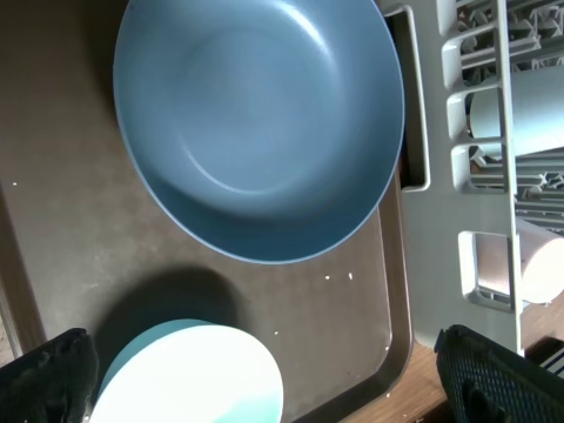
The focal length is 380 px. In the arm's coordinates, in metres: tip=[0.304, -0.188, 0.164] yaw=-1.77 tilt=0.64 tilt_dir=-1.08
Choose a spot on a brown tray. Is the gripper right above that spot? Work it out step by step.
Brown tray: pixel (98, 268)
Spot straight below the gripper: (129, 248)
Offset right in the picture ≈ -0.018 m
Offset up in the picture ≈ -0.012 m
Picture right, in the arm's axes = (cos(yaw), sin(yaw)) = (cos(-1.77), sin(-1.77)) = (-0.198, -0.980)
Picture up, in the arm's axes = (-sin(yaw), cos(yaw)) = (0.980, -0.198)
Move = offset right · picture right + offset up · picture up = -0.018 · (-0.198, -0.980) + (-0.012) · (0.980, -0.198) = (-0.008, 0.020) m
New position = tip + move = (0.304, -0.188) + (-0.008, 0.020) = (0.296, -0.168) m
Length of the move = √((-0.008)² + 0.020²) = 0.022 m
Lined up (within 0.02 m)? 0.022 ≥ 0.02, so no
